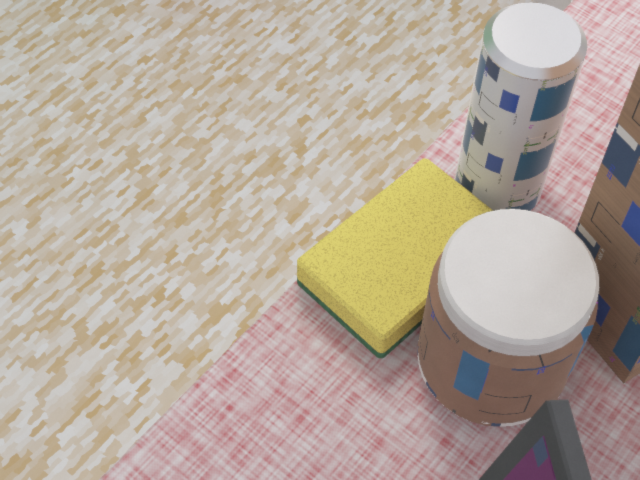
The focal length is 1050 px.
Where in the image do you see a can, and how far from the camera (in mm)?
[519, 103], 540 mm

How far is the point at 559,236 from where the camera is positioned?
0.515m

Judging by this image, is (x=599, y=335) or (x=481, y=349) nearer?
(x=481, y=349)

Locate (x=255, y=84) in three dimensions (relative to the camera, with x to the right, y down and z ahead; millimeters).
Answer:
(-115, -277, 1875)

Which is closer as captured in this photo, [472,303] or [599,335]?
[472,303]

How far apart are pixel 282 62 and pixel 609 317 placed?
1.412 m

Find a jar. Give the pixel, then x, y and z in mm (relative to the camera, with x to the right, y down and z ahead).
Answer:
[506, 316], at (87, 36, 490)

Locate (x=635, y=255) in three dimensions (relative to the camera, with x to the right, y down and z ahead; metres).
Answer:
(0.152, 0.007, 0.509)

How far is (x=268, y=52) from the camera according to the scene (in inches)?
75.46

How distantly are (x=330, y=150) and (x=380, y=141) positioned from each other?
0.289 ft

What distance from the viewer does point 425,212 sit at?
60.6 cm

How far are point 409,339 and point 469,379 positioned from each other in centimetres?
7.4

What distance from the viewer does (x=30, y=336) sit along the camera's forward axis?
1599 millimetres

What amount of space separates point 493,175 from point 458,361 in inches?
5.06

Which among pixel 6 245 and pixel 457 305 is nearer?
pixel 457 305

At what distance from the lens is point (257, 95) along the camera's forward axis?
6.107ft

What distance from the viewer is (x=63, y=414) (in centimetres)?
153.1

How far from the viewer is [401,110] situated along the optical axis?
1846 millimetres

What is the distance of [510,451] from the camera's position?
37.4cm
